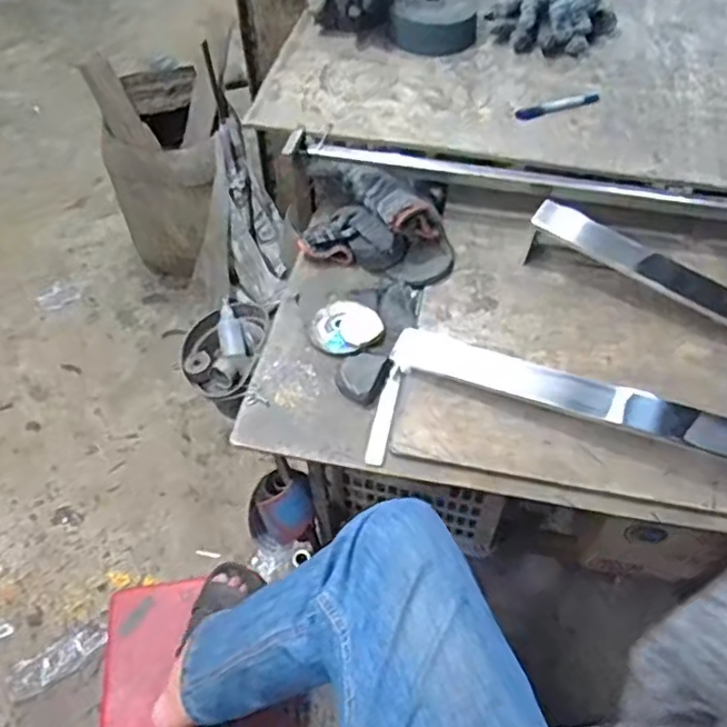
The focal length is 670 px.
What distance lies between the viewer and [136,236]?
1.766 m

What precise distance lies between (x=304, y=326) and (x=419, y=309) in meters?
0.152

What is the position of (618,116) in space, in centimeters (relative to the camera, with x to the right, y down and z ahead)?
(37.1, -35.6, 98.1)

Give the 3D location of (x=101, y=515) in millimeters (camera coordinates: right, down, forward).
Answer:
(-546, 320, 1417)

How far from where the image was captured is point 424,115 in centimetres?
98.7

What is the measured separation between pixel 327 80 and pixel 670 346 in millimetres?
633

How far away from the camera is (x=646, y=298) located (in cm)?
87.9

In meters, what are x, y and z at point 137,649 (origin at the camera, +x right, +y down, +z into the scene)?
(-0.335, 0.426, 0.987)

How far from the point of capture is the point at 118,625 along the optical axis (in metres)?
1.012

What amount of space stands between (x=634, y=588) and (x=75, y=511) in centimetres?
112.7

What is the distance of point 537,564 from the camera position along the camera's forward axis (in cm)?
124.9

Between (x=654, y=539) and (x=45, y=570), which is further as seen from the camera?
(x=45, y=570)

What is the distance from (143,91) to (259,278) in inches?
17.97

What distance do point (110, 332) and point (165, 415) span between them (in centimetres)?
32.4

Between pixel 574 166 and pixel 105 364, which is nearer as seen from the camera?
pixel 574 166

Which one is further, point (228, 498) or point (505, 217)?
point (228, 498)

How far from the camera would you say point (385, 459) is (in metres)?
0.757

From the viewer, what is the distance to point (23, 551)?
136.4 centimetres

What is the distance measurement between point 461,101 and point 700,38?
0.458 meters

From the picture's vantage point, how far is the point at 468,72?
1062mm

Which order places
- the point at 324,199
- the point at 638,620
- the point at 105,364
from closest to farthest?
the point at 324,199 < the point at 638,620 < the point at 105,364

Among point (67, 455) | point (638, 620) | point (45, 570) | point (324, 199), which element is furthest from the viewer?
point (67, 455)

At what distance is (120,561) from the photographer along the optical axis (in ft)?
4.417
